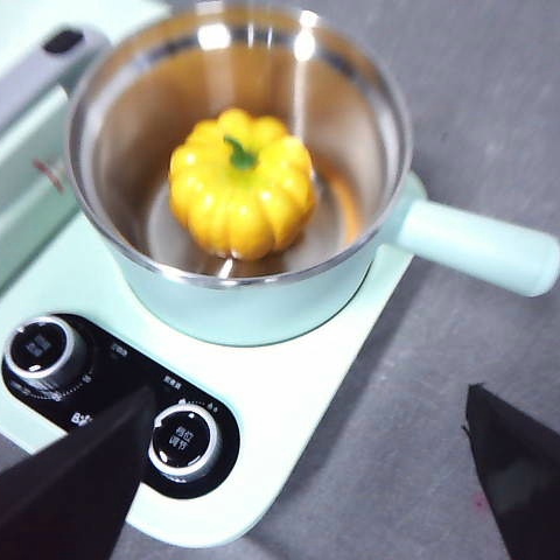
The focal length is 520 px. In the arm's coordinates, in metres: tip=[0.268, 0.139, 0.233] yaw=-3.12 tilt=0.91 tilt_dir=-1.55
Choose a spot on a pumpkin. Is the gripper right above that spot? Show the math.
Pumpkin: at (243, 180)
Going straight down, the gripper lands at: (304, 515)
Gap right in the image ≈ -0.035 m
Gap up in the image ≈ 0.144 m
Image right, in the arm's axes = (cos(yaw), sin(yaw)) = (cos(-3.12), sin(-3.12)) = (-1.000, -0.022)
Image up, in the arm's axes = (-sin(yaw), cos(yaw)) = (0.022, -1.000)
Move = gap right × image right + gap up × image up = -0.035 × (-1.000, -0.022) + 0.144 × (0.022, -1.000) = (0.038, -0.143) m
Target = tip + move = (0.268, 0.139) + (0.038, -0.143) = (0.306, -0.004) m
Distance to move = √(0.038² + (-0.143)²) = 0.148 m
Lined up (within 0.02 m)? 0.148 ≥ 0.02, so no
